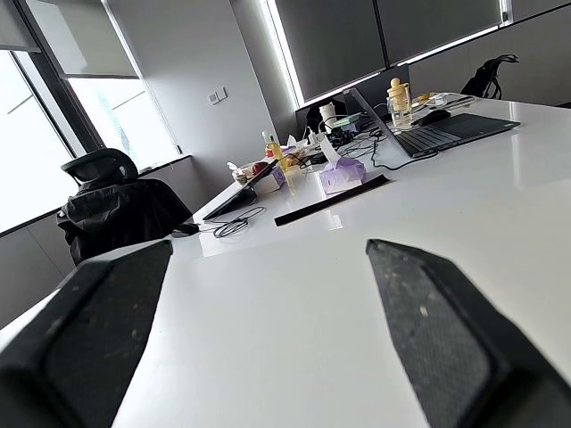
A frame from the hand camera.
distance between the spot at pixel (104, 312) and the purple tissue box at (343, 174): 65.1 cm
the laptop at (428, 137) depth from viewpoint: 79.4 cm
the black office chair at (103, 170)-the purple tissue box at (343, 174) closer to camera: the purple tissue box
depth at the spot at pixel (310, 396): 24.0 cm
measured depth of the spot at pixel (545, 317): 22.2 cm
